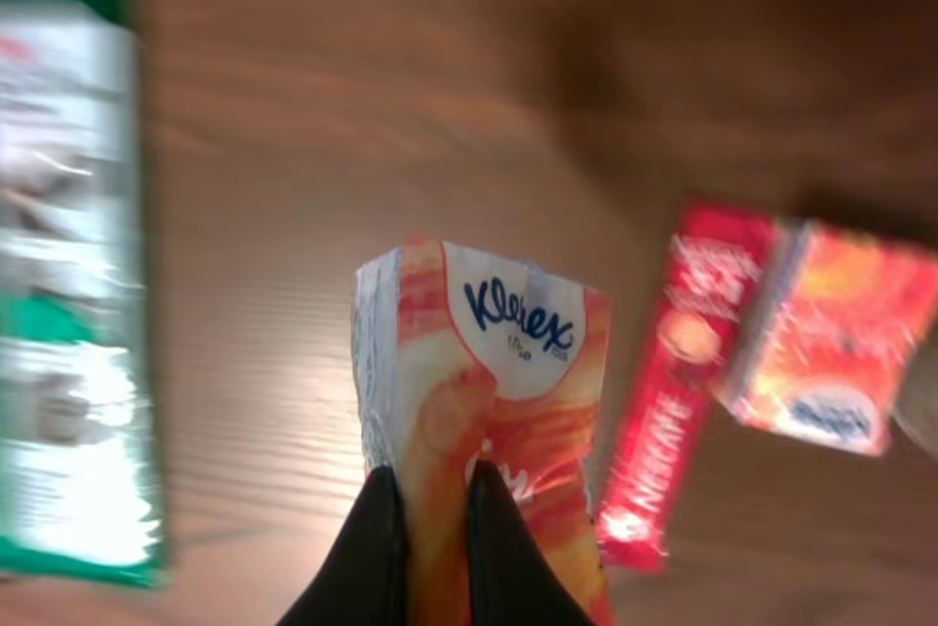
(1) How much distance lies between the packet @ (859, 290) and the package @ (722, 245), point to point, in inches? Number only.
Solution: 1.8
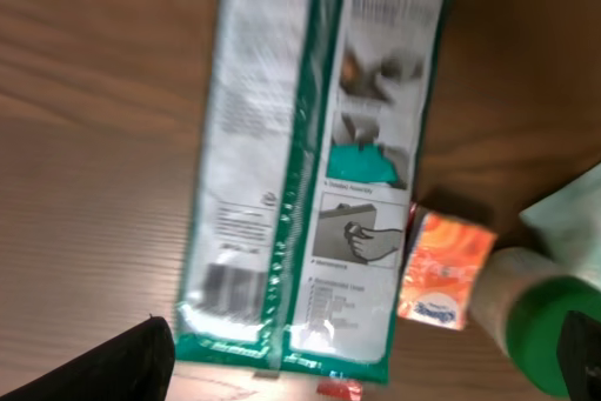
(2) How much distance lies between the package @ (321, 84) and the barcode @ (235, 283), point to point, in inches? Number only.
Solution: 5.1
